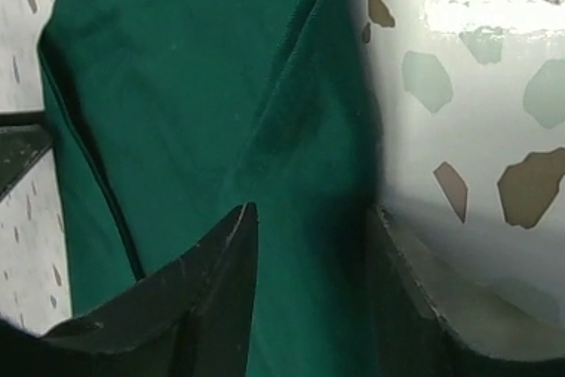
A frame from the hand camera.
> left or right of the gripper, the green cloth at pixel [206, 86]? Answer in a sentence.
To reach the green cloth, the hand has to go left.
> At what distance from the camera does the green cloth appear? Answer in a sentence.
The z-distance from the camera to the green cloth is 0.202 metres.
